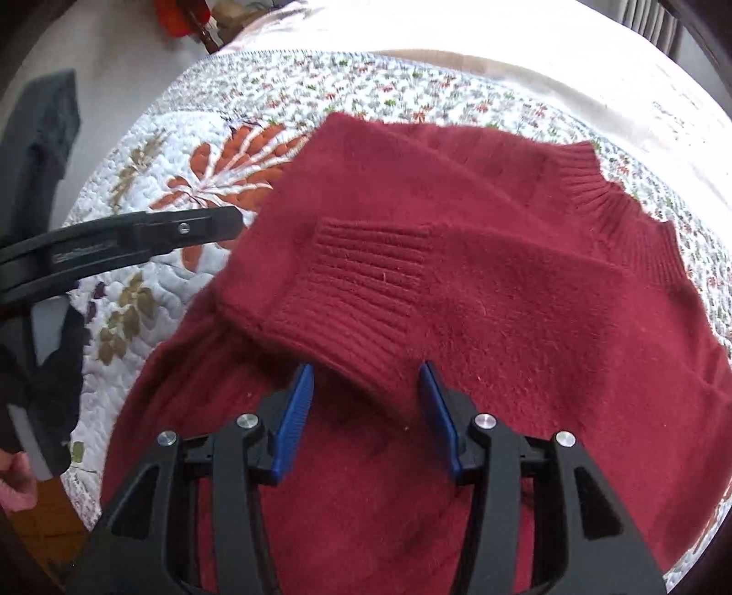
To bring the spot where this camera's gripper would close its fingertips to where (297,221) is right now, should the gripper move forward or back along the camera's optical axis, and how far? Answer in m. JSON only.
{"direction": "forward", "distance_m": 0.032}

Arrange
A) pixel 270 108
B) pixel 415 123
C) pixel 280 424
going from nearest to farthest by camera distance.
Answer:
pixel 280 424 → pixel 415 123 → pixel 270 108

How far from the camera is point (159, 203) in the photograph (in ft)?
0.66

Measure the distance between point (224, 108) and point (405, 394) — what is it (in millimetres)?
344

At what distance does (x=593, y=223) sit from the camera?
0.453 ft

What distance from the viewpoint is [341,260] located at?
0.14m

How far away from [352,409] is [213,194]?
0.20m

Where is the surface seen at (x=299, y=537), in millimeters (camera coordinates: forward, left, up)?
(108, 36, -127)

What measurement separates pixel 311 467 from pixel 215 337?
0.09 meters

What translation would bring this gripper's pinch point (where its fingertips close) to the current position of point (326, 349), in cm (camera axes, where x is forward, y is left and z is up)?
(-0.6, 1.9, 1.5)

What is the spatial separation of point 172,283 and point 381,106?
0.753 ft

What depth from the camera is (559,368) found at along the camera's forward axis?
0.11m

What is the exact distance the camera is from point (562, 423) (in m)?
0.10

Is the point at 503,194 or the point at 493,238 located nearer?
the point at 493,238

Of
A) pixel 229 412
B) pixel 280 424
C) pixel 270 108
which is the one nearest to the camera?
pixel 280 424

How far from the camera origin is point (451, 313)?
4.84 inches

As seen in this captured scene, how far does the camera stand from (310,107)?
8.65 inches

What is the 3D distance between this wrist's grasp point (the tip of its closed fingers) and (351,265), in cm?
5.5

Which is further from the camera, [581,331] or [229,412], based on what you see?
[229,412]

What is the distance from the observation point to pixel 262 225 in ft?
0.54

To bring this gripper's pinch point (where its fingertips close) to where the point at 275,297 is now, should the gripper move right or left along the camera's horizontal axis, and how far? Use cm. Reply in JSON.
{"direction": "left", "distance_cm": 4.9}

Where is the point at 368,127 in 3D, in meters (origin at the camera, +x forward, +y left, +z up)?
(0.175, -0.001, 0.124)

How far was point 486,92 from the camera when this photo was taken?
0.631 feet

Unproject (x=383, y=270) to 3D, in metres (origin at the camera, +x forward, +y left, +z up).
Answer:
(0.133, -0.008, 0.014)

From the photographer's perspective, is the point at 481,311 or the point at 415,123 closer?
the point at 481,311

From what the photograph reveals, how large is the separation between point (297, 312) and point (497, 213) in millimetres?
125

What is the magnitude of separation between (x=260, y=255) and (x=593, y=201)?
0.752ft
